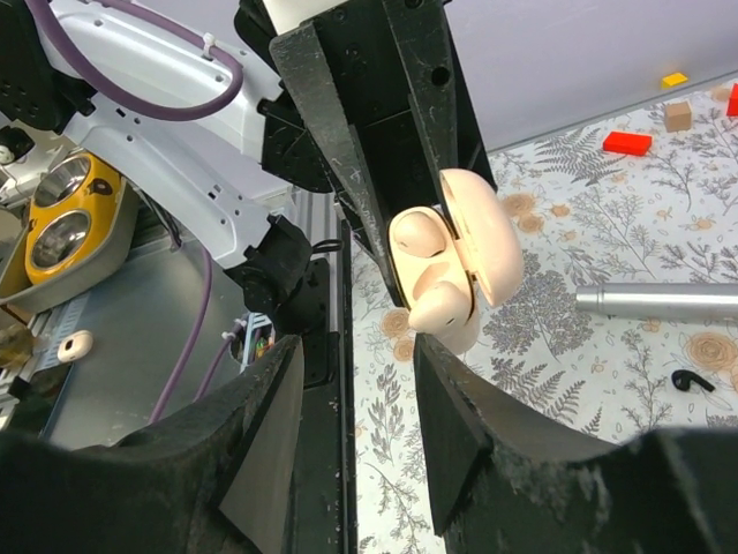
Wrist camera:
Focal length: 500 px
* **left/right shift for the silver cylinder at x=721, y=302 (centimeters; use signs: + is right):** 31.1
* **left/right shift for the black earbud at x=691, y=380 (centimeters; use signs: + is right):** 28.1
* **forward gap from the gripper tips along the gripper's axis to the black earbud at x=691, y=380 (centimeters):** 12.4
